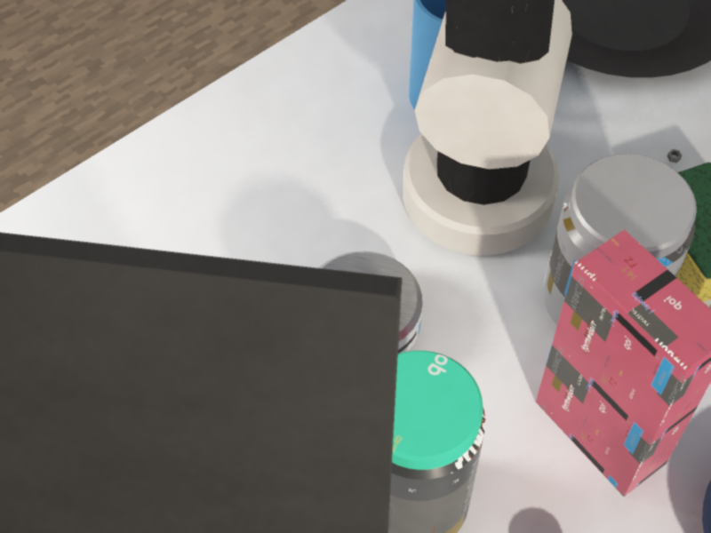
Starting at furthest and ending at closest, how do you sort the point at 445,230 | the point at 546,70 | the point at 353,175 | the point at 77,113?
the point at 77,113 → the point at 353,175 → the point at 445,230 → the point at 546,70

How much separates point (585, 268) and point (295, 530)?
0.257 metres

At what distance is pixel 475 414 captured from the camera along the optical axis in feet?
2.039

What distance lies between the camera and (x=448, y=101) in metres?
0.734

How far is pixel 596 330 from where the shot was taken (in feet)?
2.161

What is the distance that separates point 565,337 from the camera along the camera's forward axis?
0.695 m

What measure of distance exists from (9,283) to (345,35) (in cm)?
70.0

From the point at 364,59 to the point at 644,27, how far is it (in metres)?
0.249

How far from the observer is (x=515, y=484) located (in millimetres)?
750

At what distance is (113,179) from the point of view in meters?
0.897

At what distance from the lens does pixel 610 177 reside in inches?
29.10

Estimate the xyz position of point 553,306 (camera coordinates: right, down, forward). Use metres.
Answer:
(0.142, 0.028, 0.805)

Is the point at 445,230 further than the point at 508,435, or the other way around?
the point at 445,230

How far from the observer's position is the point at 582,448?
2.488ft

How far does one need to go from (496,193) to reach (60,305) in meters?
0.537

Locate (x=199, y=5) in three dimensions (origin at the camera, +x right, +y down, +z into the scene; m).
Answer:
(-0.287, -0.481, 2.060)
